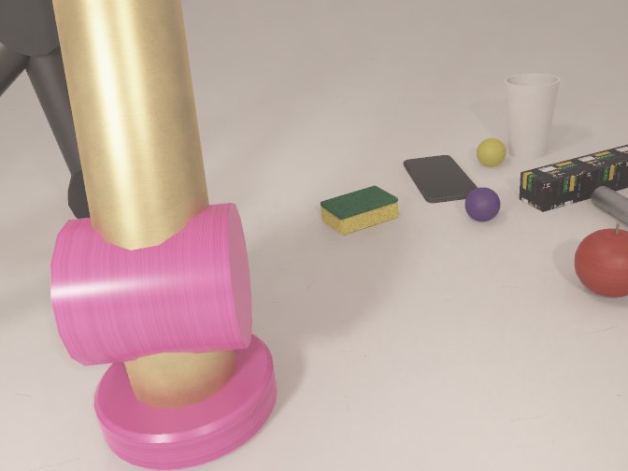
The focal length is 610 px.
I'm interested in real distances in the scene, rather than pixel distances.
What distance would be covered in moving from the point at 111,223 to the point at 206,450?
0.578ft

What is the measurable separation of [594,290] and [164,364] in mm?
400

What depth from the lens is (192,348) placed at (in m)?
0.432

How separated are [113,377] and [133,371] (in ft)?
0.178

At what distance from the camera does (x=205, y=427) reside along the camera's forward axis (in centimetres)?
44.0

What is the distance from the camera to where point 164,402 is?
458 millimetres

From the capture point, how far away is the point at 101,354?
0.425 m

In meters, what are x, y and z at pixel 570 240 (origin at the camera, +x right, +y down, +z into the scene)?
(0.294, 0.006, 0.692)

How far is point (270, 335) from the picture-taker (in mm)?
589

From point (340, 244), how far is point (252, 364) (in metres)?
0.274

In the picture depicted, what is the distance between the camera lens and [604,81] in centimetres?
126.8

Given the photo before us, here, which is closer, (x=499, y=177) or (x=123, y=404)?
(x=123, y=404)

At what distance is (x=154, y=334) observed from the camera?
1.362ft

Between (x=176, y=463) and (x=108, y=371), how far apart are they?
0.353 ft

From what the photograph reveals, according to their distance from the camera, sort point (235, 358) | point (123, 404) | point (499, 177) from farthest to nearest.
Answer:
point (499, 177) > point (235, 358) > point (123, 404)

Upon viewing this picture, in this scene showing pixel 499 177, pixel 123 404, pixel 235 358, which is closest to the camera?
pixel 123 404

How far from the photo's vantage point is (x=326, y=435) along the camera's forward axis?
1.528 ft

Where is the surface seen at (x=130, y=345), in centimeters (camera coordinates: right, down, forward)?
(-12.5, 7.5, 42.1)

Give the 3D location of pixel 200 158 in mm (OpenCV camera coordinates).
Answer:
(-81, -55, 440)

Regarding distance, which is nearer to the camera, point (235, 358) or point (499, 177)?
point (235, 358)

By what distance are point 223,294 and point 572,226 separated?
0.487 m

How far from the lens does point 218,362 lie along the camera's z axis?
0.463 m
